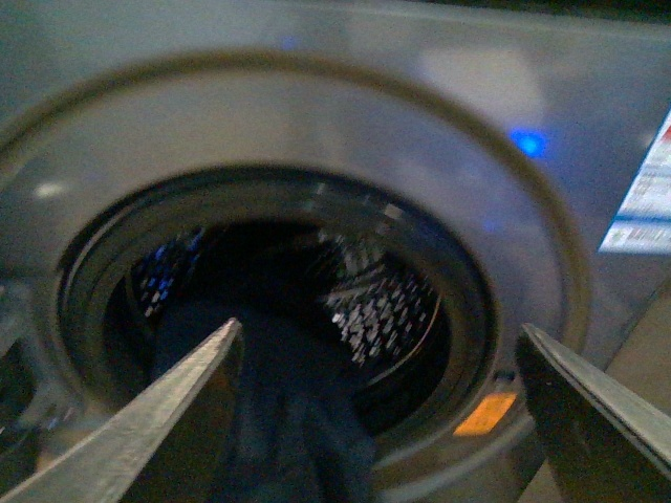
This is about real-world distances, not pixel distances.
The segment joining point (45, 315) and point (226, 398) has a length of 31.0cm.
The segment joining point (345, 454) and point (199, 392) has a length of 39.9cm.
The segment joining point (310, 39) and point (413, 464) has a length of 40.0cm.
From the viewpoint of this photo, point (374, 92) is 22.4cm away.
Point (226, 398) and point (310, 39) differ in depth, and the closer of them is point (226, 398).
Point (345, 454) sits 42.9cm from the camera.
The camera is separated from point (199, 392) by 7.4cm.
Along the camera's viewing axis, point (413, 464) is 42.6cm out.
